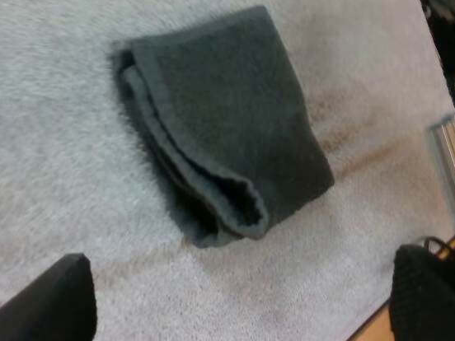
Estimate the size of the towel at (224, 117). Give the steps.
Actual span ~ 15.7 cm
Opposite edges: (193, 29), (265, 232)
Span in pixels = sqrt((265 - 193)**2 + (232 - 29)**2) = 215 px
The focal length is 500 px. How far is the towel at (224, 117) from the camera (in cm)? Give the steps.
Distance from the camera = focal length * actual span / span in pixels = 500 * 15.7 / 215 = 36.5 cm
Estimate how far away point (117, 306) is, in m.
0.296
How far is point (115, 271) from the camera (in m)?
0.300
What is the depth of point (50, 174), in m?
0.288
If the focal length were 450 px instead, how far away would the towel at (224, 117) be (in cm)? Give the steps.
Distance from the camera = focal length * actual span / span in pixels = 450 * 15.7 / 215 = 32.9 cm
